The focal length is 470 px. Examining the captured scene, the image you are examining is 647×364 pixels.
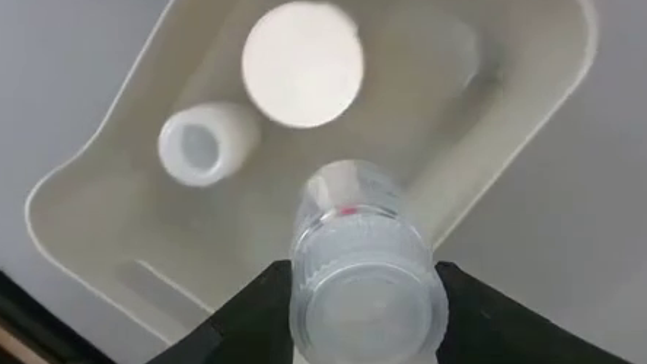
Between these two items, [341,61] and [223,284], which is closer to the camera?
[341,61]

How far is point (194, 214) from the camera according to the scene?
0.27 meters

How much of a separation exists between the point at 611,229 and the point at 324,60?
18.1 centimetres

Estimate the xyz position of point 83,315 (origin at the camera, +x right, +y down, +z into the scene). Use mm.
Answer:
(-154, 85, 296)

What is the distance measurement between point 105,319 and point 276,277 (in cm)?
24.8

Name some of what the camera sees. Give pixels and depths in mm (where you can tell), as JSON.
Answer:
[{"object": "medicine bottle", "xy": [363, 284], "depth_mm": 97}, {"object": "cream bin", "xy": [535, 22]}]

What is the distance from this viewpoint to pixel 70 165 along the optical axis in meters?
0.20

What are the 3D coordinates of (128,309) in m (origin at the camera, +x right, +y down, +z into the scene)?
(-0.086, 0.056, 0.205)

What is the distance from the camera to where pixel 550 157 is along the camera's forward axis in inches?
9.61

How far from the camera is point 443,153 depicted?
249mm

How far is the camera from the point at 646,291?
25.4cm

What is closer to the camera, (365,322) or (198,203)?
(365,322)

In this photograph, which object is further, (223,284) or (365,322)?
(223,284)

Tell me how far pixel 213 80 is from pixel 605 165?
20.9 cm

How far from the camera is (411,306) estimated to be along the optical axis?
97mm

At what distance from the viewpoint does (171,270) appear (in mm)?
236

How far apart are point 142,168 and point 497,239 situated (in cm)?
19.5

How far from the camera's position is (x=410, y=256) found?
0.10 m
